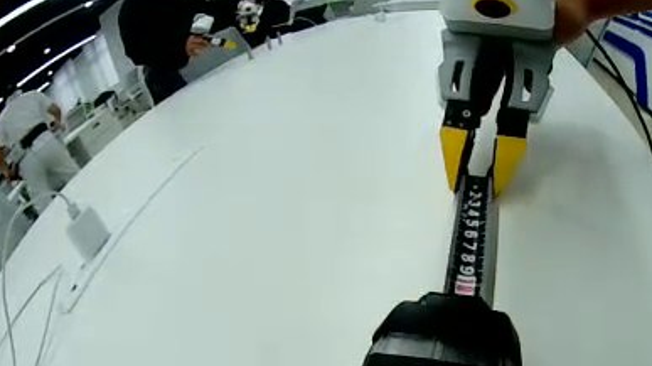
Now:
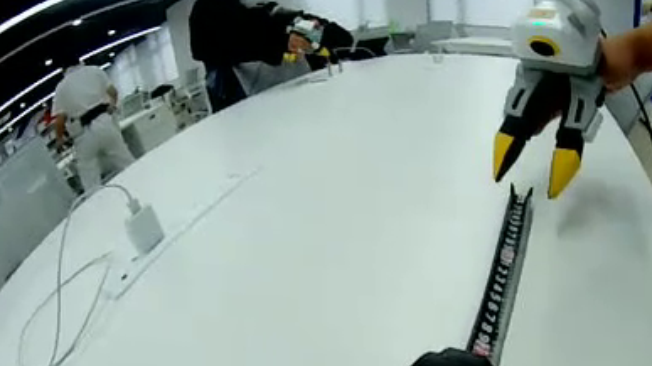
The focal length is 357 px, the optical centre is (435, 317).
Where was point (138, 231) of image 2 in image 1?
[82, 237]
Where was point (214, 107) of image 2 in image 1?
[156, 101]
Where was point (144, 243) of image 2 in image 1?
[90, 249]
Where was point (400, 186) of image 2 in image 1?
[350, 139]
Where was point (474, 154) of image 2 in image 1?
[426, 98]
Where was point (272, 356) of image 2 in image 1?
[229, 343]
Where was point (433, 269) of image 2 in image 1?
[396, 217]
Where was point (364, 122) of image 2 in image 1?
[307, 84]
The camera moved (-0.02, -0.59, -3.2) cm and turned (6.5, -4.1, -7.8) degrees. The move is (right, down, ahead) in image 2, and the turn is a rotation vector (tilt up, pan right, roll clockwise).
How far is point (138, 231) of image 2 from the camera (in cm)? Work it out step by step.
Match in image 1: (82, 237)
Lens distortion: too large to triangulate
Depth by eye ≈ 30.3 cm
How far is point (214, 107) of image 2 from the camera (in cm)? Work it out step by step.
Match in image 1: (156, 101)
Lens distortion: too large to triangulate
Depth by eye ≈ 102.8 cm
